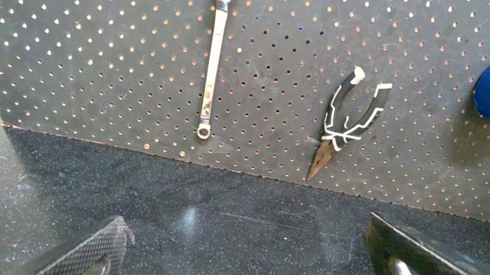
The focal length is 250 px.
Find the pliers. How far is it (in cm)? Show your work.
Location: (339, 133)
Edge pixels: (325, 115), (359, 139)
Apparent span = sqrt((359 - 325)^2 + (139 - 115)^2) = 42 px
Actual span ≈ 5.1 cm
Depth = focal length * actual span / apparent span = 250 * 5.1 / 42 = 30.4 cm
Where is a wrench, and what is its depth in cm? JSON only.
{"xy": [207, 111], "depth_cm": 32.9}
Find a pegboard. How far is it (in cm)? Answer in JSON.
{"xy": [104, 63], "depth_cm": 31.6}
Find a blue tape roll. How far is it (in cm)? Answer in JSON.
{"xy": [482, 87], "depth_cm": 29.8}
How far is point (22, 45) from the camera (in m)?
0.311
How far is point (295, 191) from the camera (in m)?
0.363
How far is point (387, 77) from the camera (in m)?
0.305
